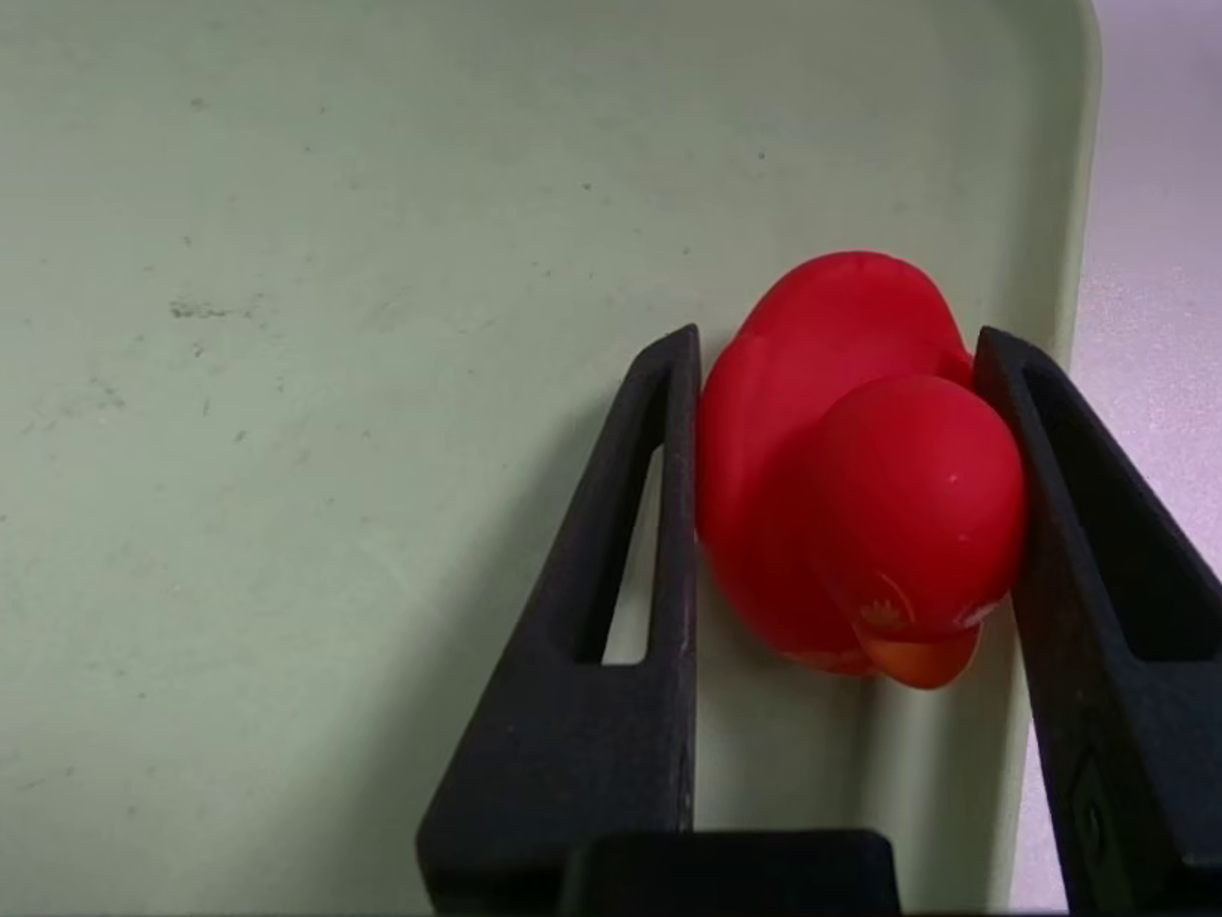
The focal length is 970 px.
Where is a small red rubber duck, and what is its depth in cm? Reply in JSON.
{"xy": [854, 483], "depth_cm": 9.4}
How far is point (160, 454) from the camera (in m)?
0.12
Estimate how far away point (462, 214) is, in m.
0.14
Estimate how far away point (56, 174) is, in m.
0.13
